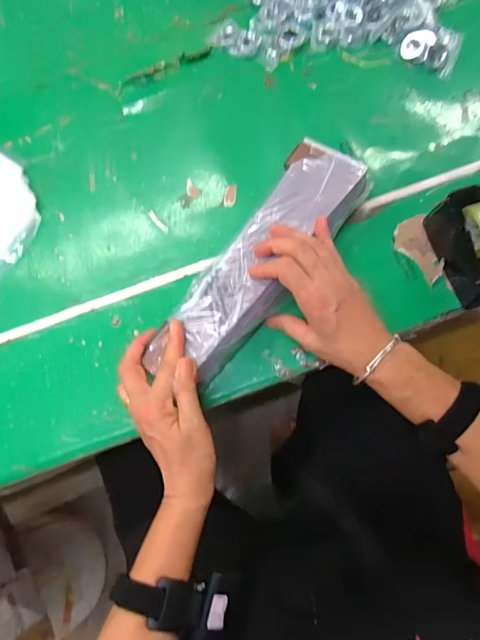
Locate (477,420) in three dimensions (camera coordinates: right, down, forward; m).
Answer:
(0.202, 0.086, 0.346)

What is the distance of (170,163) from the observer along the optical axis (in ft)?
1.718

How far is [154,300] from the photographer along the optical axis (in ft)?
1.594

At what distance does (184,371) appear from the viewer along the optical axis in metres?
0.399

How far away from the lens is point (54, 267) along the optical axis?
503 millimetres

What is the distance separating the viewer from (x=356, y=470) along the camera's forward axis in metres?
0.464

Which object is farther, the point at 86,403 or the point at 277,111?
the point at 277,111

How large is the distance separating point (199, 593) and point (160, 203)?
0.410 metres

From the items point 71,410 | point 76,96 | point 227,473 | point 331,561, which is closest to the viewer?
point 331,561

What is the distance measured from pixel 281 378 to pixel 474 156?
1.135 feet

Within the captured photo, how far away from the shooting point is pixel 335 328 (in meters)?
0.386

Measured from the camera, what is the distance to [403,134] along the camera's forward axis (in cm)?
50.8

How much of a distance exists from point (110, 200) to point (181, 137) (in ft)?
0.385

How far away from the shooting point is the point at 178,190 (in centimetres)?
51.4

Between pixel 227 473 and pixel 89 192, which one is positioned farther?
pixel 227 473

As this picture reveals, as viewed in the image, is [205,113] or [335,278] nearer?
[335,278]

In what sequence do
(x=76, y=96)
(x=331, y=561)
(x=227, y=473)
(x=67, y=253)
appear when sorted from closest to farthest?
(x=331, y=561) < (x=67, y=253) < (x=76, y=96) < (x=227, y=473)

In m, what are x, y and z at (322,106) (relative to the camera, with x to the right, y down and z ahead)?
(0.103, -0.265, 0.527)

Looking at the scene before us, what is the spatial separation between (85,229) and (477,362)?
2.314 feet

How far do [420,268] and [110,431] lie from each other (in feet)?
1.249

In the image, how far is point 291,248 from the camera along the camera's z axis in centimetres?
40.2

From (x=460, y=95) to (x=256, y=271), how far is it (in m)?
0.346

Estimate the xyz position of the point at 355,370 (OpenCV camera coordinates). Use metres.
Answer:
(0.110, 0.048, 0.394)
